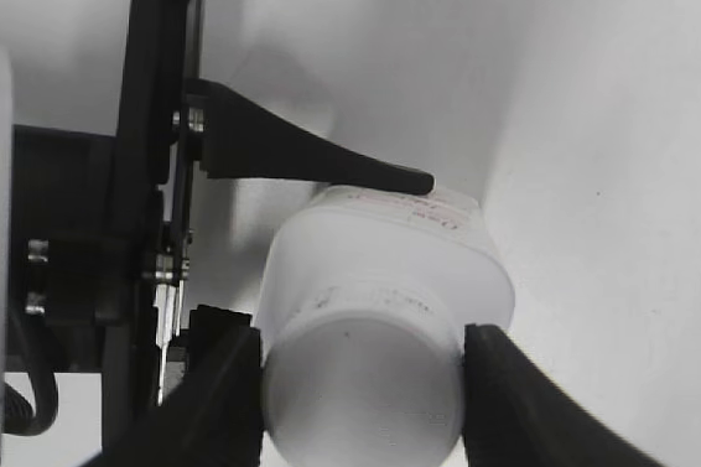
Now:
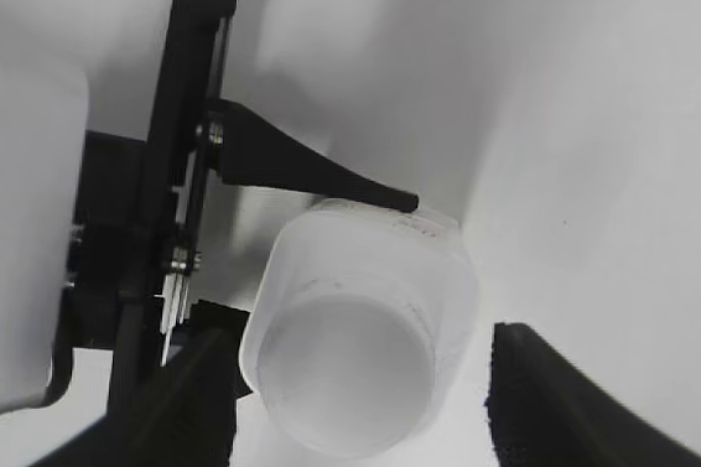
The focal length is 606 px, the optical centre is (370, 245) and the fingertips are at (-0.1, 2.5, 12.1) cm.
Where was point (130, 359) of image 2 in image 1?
[122, 384]
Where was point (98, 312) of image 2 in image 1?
[76, 337]
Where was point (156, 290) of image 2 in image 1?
[145, 302]
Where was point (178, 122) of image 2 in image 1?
[151, 110]
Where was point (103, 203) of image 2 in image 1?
[69, 213]
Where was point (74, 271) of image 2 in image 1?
[42, 294]
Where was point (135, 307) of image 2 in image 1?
[120, 327]
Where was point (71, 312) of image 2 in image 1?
[49, 336]
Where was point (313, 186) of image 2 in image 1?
[313, 174]
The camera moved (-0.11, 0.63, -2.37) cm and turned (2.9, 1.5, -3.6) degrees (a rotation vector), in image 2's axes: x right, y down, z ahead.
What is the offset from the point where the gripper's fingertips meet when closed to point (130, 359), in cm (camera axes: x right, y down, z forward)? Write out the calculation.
In image 1: (122, 384)
Lens distortion: small
Without the rotation = (122, 384) rotated by (-2.9, -1.5, 3.6) degrees = (91, 402)
Parallax in y = 402 - 359 = 43 px
Pixels from centre = 402 - 245 = 157 px
Depth = (focal length * move down - pixels from centre * move ahead) / parallax = (606 * 0.63 - 157 * (-2.37)) / 43 = (381.78 - (-372.09)) / 43 = 753.87 / 43 = 17.5 cm
Right of the camera = (x - centre x) * depth / focal length = (130 - 370) * 17.5 / 606 = -6.9 cm
Down from the camera = (y - centre y) * depth / focal length = (359 - 245) * 17.5 / 606 = 3.3 cm
Offset = (right, down, depth) - fingertips = (-6.9, 3.3, 17.5) - (-0.1, 2.5, 12.1) = (-6.8, 0.8, 5.4) cm
Between the fingers? no
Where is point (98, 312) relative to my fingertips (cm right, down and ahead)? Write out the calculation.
In image 1: (76, 337)
Lens distortion: small
Without the rotation = (76, 337) rotated by (-2.9, -1.5, 3.6) degrees = (47, 350)
Parallax in x = 47 - 98 = -51 px
Pixels from centre = 47 - 370 = -323 px
Depth = (focal length * move right - pixels from centre * move ahead) / parallax = (606 * (-0.11) - (-323) * (-2.37)) / (-51) = (-66.66 - 765.51) / (-51) = -832.17 / (-51) = 16.3 cm
Right of the camera = (x - centre x) * depth / focal length = (98 - 370) * 16.3 / 606 = -7.3 cm
Down from the camera = (y - centre y) * depth / focal length = (312 - 245) * 16.3 / 606 = 1.8 cm
Offset = (right, down, depth) - fingertips = (-7.3, 1.8, 16.3) - (-0.1, 2.5, 12.1) = (-7.2, -0.7, 4.2) cm
Between the fingers? no
